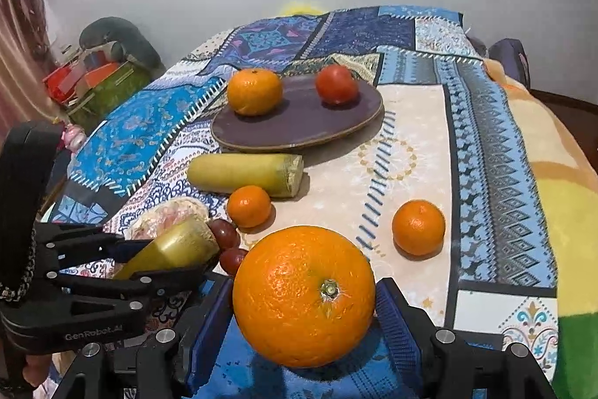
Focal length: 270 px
1. What depth does the camera see the large orange near 253,91 at?
The photo places the large orange near 253,91 at a depth of 27.9 centimetres.
2. Not the pixel distance, the real one: how far is the plate near 302,121 from the large orange near 253,91?
A string stretched from the plate near 302,121 to the large orange near 253,91 would measure 6.6 centimetres.
3. the orange fruit near 304,285, width
The true width of the orange fruit near 304,285 is 5.7 centimetres.
4. Which is closer to the camera if you compare the orange fruit near 304,285 and the plate near 302,121?
Between the orange fruit near 304,285 and the plate near 302,121, the one closer to the camera is the orange fruit.
